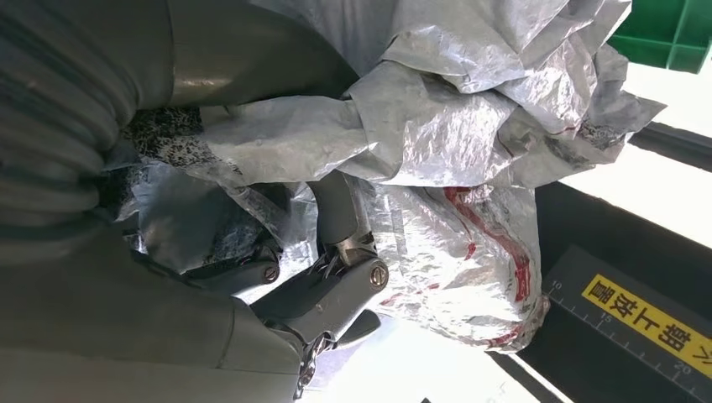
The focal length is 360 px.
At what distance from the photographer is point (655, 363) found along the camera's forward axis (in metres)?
0.236

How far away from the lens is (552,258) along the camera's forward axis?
292mm

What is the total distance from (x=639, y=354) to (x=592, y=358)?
0.028 metres

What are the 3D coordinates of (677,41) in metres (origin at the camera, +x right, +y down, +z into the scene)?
(0.305, -0.157, 0.341)

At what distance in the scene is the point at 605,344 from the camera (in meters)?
0.252

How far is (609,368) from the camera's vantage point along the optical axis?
0.246 meters

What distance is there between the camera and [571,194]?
0.997 ft

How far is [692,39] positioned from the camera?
0.332m

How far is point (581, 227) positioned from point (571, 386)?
0.120m

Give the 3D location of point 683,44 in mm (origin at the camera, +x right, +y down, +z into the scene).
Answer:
(310, -153, 340)

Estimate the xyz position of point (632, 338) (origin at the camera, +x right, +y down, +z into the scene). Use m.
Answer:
(0.191, 0.091, 0.247)

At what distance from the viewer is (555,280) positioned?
0.285m

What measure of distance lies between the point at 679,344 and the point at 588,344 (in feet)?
0.168

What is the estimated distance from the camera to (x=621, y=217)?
0.919ft

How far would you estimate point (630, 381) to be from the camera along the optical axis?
0.238 m
